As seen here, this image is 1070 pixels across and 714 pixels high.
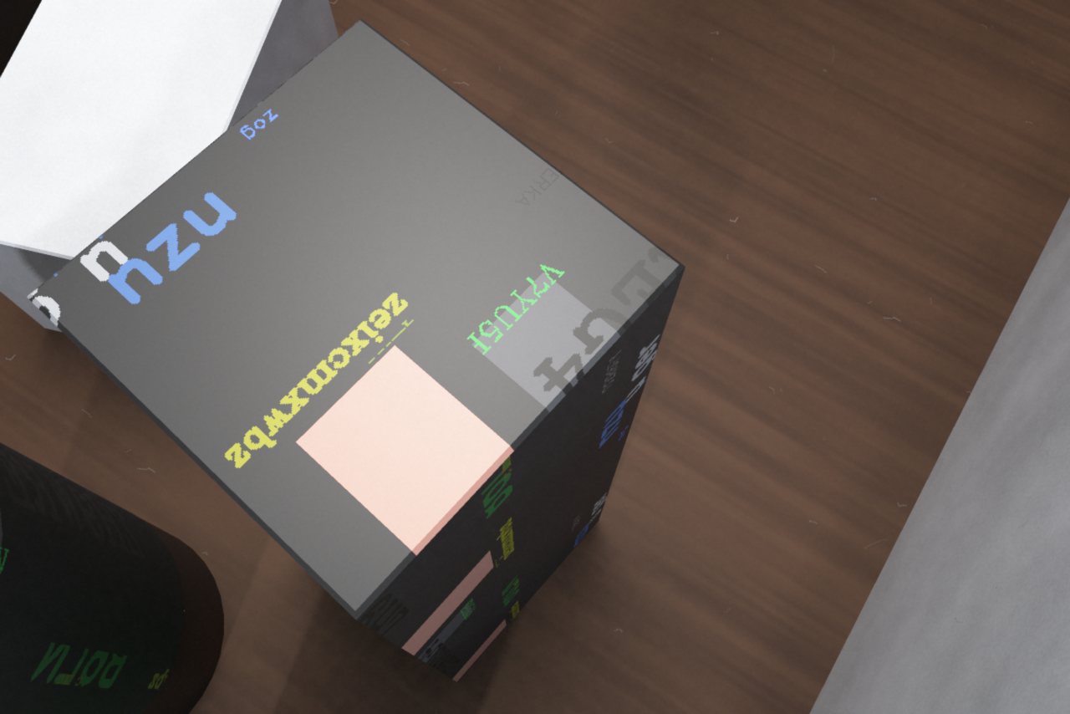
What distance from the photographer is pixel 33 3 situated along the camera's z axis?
15.06 inches

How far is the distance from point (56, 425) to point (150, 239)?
231 mm

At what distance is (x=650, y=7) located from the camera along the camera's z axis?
1.364 feet

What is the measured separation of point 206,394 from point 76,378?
244mm

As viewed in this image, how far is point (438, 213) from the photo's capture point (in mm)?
151

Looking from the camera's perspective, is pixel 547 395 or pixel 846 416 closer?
pixel 547 395

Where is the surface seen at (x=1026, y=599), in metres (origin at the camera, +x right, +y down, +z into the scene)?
(0.104, 0.052, 0.201)

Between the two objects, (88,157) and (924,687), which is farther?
(88,157)

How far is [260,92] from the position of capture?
31.6 centimetres

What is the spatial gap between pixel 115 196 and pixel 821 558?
25.9 cm

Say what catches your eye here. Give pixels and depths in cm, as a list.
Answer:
- box [384, 340]: 14.3 cm

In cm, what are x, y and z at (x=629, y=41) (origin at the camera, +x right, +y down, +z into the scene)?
(4.1, -13.6, 40.9)

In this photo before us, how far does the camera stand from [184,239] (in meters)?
0.15

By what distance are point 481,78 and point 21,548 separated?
274mm

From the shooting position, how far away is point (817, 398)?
0.35m

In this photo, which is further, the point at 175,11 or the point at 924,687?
the point at 175,11

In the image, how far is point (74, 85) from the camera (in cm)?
30.3

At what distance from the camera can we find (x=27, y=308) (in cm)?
33.9
